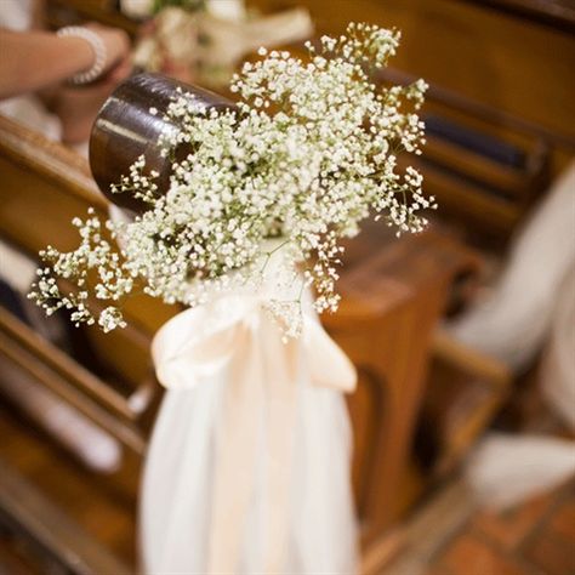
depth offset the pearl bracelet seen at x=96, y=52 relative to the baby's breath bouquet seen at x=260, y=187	14 inches
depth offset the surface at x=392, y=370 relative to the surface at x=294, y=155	23 inches
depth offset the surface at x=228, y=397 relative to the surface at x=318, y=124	9 inches
